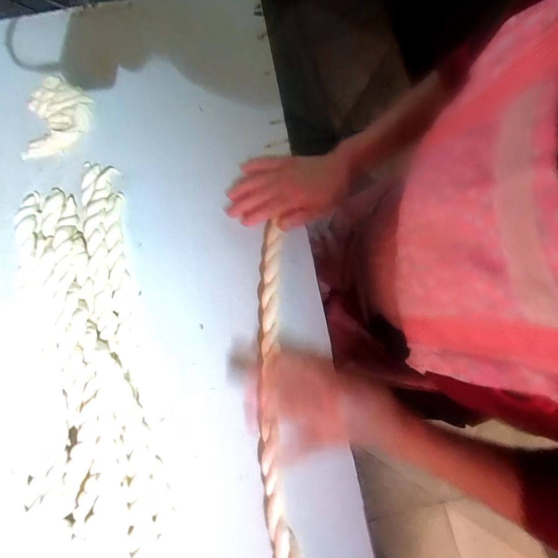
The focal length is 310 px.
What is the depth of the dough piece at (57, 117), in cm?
42.2
